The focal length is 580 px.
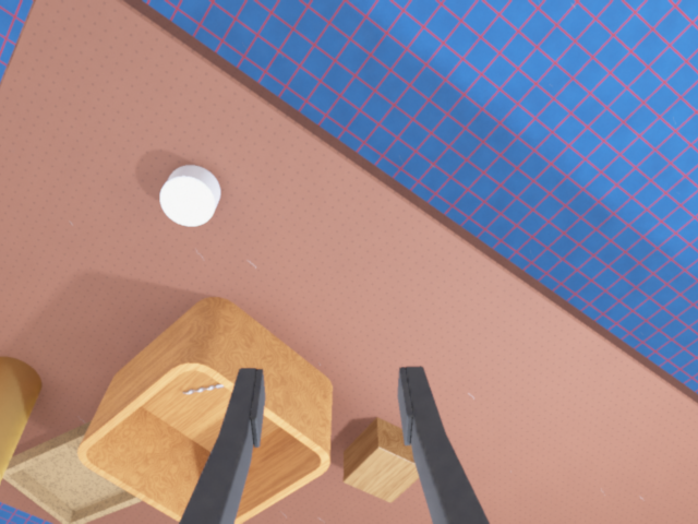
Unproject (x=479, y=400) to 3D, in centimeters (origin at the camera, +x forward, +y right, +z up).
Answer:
(58.7, 12.9, -13.7)

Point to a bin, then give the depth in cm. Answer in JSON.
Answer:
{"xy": [191, 423], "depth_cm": 60.4}

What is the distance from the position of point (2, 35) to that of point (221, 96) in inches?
34.43

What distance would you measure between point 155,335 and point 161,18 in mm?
282

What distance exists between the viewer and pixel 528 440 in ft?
2.026

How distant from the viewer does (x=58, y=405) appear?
0.596m

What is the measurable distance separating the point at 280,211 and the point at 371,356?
0.173 meters

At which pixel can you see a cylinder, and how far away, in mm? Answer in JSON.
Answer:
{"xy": [190, 195], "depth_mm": 443}

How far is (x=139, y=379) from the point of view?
0.498 metres

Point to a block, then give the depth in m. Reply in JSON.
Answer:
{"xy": [380, 462], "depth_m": 0.578}

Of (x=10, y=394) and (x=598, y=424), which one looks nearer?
(x=10, y=394)

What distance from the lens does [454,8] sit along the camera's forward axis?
102.8 centimetres

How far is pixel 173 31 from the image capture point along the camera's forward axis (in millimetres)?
413

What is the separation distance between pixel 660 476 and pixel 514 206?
681 mm

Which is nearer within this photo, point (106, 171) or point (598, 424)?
point (106, 171)

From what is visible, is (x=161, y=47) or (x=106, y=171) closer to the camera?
(x=161, y=47)

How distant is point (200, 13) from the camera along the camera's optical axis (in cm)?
102.9

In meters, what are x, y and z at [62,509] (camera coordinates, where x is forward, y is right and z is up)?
(0.671, -0.335, -0.289)

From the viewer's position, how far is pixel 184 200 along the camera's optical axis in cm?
44.5

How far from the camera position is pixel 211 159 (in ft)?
1.484

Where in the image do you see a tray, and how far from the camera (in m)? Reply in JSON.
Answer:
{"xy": [65, 480], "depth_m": 0.655}
